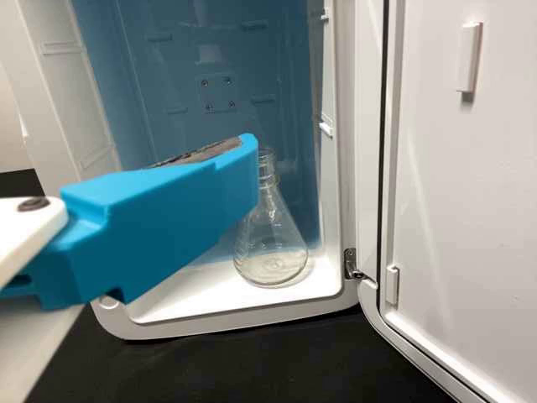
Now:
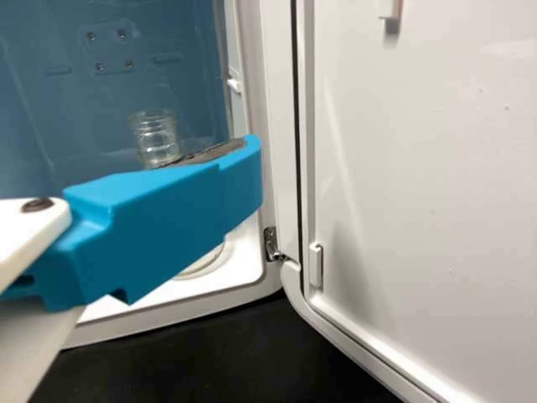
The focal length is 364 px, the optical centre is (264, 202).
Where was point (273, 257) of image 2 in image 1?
[351, 275]
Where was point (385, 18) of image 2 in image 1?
[461, 91]
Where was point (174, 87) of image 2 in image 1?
[267, 123]
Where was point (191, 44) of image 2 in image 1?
[284, 87]
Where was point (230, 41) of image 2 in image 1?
[325, 94]
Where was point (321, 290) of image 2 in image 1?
[396, 308]
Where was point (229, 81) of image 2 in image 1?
[321, 125]
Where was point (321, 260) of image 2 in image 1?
[397, 281]
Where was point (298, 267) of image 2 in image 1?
[375, 285]
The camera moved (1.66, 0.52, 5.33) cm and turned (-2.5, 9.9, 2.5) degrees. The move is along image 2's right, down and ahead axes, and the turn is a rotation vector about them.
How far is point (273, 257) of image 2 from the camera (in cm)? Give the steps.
Match in image 1: (351, 275)
Lens distortion: small
Corrected for the turn = (351, 275) rotated by (2.5, -9.9, -2.5) degrees = (289, 255)
Parallax in x = 289 − 273 = 16 px
Pixels from centre = 289 − 264 = 25 px
Depth = (focal length × move right − pixels from centre × move ahead) / parallax = (364 × 1.66 − 25 × 5.33) / 16 = (604.24 − 133.25) / 16 = 470.99 / 16 = 29.4 cm
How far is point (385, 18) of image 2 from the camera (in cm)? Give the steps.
Match in image 1: (461, 91)
Lens distortion: small
Corrected for the turn = (461, 91) rotated by (2.5, -9.9, -2.5) degrees = (383, 75)
Parallax in y = 75 − 18 = 57 px
Pixels from centre = 75 − 202 = -127 px
Depth = (focal length × move down − pixels from centre × move ahead) / parallax = (364 × 0.52 − (-127) × 5.33) / 57 = (189.28 − (-676.91)) / 57 = 866.19 / 57 = 15.2 cm
